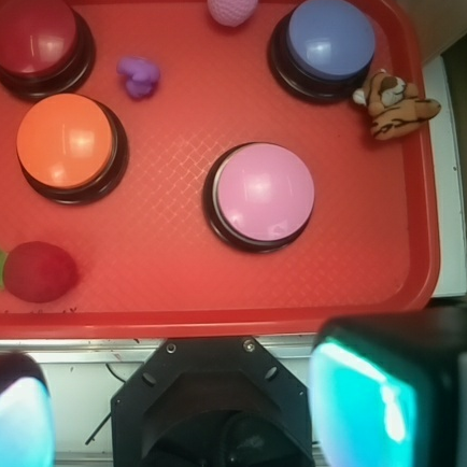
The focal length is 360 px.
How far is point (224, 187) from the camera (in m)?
0.254
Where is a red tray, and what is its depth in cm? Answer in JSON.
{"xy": [182, 295], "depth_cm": 28.3}
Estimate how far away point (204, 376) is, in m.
0.255
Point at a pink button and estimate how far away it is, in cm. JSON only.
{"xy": [263, 193], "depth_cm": 25.3}
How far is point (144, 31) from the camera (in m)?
0.295
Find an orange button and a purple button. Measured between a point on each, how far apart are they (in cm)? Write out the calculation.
Orange button: pixel (67, 143), depth ≈ 25.1 cm
Purple button: pixel (328, 40), depth ≈ 26.2 cm
Gap across the image ≈ 21.2 cm
Depth gap = 26.2 - 25.1 = 1.1 cm
Distance = √(gap across the image² + depth gap²) = √(21.2² + 1.1²) = 21.2 cm
